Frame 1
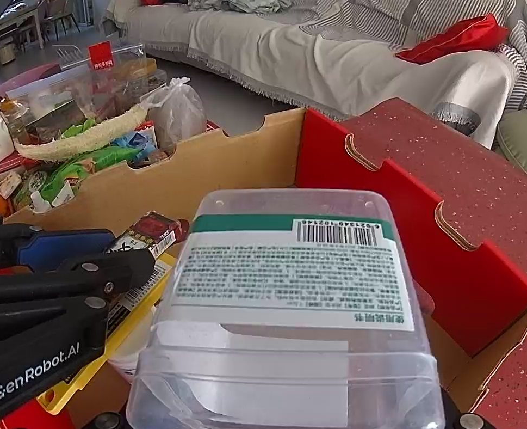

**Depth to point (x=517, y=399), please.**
17.9 cm

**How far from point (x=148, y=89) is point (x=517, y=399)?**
80.7 cm

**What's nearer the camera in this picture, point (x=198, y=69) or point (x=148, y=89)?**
point (x=148, y=89)

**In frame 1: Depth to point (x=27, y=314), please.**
7.2 cm

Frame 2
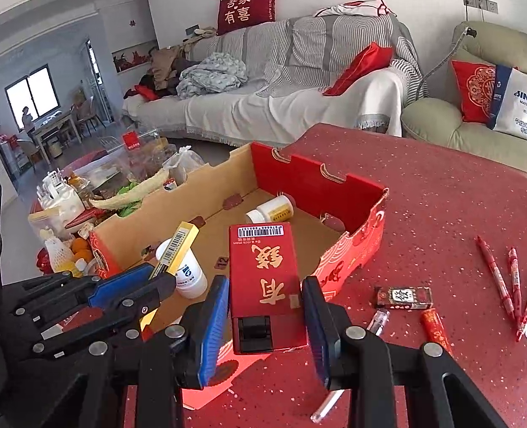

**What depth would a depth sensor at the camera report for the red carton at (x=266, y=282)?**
11.9 cm

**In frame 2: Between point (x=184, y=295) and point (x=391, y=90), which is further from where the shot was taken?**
point (x=391, y=90)

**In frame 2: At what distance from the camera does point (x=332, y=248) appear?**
21.1 cm

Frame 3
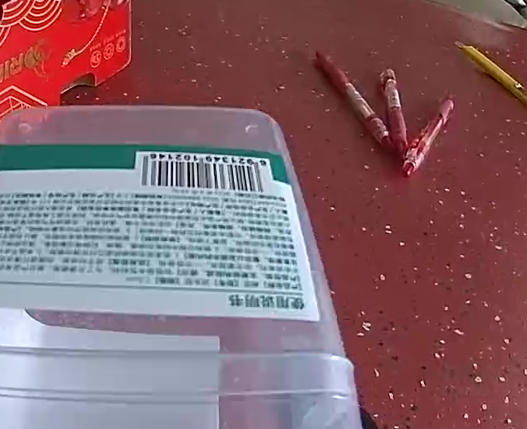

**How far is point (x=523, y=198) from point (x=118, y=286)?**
33.3 cm

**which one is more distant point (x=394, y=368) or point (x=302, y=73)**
point (x=302, y=73)

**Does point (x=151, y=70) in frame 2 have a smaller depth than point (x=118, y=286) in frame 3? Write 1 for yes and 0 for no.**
0

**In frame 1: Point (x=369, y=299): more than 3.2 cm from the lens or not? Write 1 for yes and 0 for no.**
1

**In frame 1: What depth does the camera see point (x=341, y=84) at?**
111.6 cm

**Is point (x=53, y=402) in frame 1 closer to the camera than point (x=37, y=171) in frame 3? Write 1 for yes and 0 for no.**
0

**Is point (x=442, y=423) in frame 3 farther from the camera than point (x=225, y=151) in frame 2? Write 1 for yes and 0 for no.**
0

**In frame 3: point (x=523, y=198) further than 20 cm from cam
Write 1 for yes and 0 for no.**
1

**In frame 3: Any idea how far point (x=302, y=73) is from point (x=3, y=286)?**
36.6 cm

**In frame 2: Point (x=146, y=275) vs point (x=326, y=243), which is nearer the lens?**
point (x=146, y=275)

